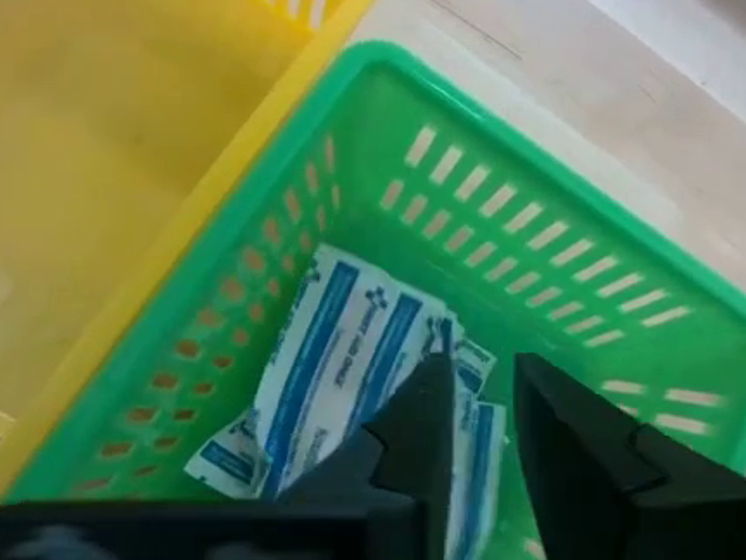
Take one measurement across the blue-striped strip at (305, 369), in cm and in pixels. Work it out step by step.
True size ≈ 5.3 cm
Endpoints: (269, 467), (345, 265)
Apparent size = √((345 - 269)² + (467 - 265)²) = 216 px
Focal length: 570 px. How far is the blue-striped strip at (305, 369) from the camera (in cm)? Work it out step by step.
Depth = focal length × true size / apparent size = 570 × 5.3 / 216 = 14.0 cm
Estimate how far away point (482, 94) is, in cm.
17.8
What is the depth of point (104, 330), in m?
0.090
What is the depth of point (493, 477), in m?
0.151
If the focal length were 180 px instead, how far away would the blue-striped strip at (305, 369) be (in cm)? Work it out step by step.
Depth = focal length × true size / apparent size = 180 × 5.3 / 216 = 4.4 cm
